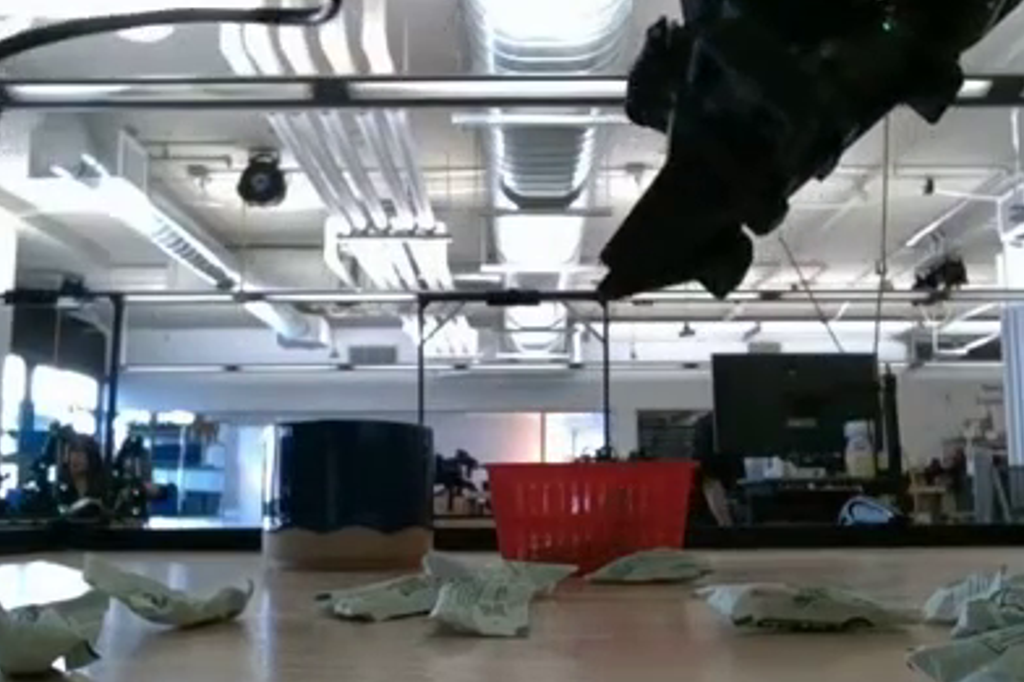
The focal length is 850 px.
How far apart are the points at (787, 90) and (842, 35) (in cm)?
11.9
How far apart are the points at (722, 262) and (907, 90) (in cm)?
13.2
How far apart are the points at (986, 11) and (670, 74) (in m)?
0.17
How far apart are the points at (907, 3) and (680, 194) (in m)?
0.17
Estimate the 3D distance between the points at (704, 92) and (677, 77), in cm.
1.6
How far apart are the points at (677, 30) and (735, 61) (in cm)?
8.0
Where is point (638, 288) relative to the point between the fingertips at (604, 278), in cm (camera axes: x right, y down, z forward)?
1.9, 0.3, 1.6
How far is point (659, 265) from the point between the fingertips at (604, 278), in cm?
3.9
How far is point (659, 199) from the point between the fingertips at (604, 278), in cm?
4.8
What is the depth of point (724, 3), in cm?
46.9
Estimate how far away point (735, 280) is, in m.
0.50
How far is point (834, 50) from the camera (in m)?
0.43
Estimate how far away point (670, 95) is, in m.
0.45
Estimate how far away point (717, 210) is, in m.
0.40
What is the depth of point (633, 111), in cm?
48.0
